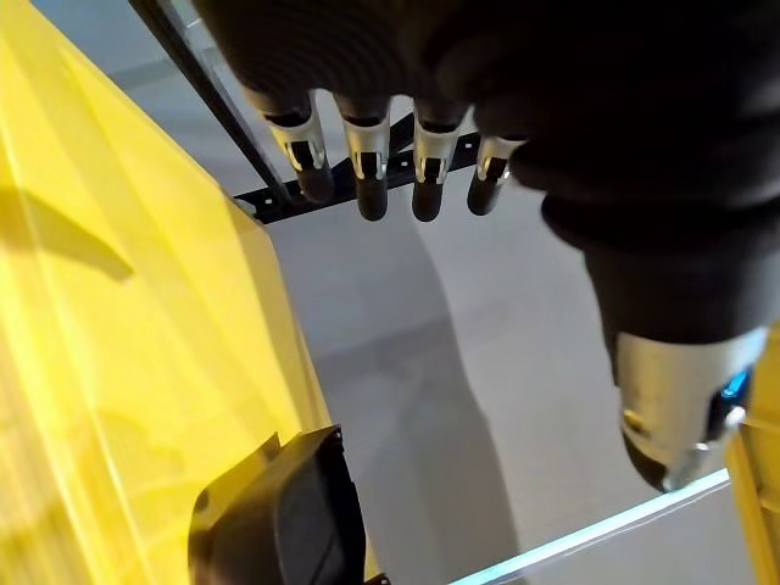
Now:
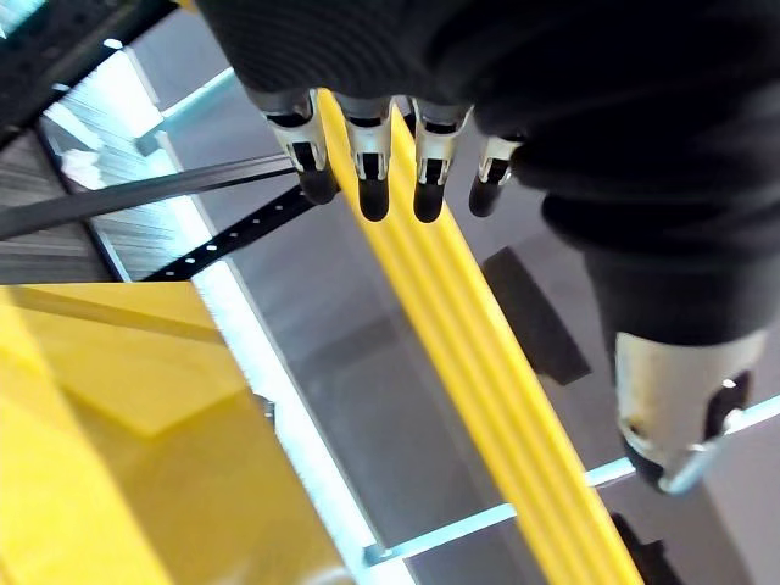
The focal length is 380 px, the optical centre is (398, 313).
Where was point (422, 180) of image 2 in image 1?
on the gripper
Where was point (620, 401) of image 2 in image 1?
on the gripper
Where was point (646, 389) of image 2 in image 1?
on the gripper
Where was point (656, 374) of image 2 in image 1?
on the gripper
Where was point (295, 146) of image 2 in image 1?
on the gripper
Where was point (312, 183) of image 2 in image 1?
on the gripper
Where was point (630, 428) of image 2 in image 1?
on the gripper
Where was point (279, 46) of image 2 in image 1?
on the gripper
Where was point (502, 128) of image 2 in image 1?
on the gripper
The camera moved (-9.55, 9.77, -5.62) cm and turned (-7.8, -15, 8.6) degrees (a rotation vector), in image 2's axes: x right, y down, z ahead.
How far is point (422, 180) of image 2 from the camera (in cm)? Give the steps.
Same point in image 1: it moves with the camera, so can't triangulate
Estimated depth ~ 16.7 cm
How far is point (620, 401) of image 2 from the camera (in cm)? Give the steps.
Same point in image 1: it moves with the camera, so can't triangulate
Estimated depth ~ 8.9 cm
